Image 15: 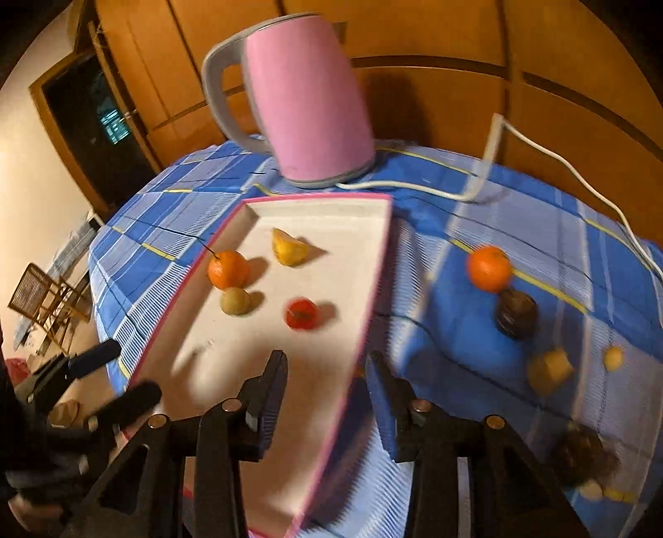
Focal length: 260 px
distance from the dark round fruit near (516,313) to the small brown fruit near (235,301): 9.0 inches
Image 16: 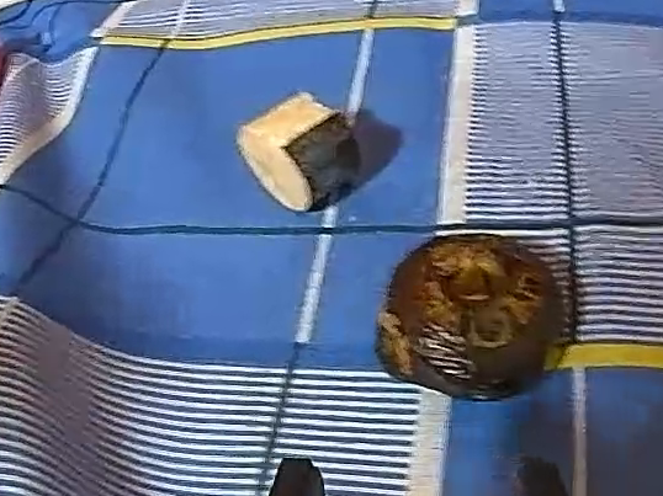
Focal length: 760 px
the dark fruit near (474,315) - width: 1.9 inches
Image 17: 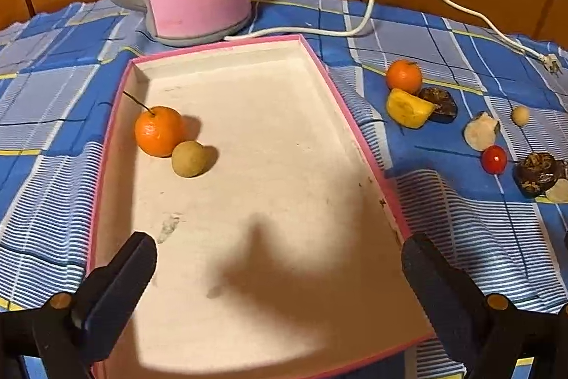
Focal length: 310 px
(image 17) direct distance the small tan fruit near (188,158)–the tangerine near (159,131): 1.3 inches
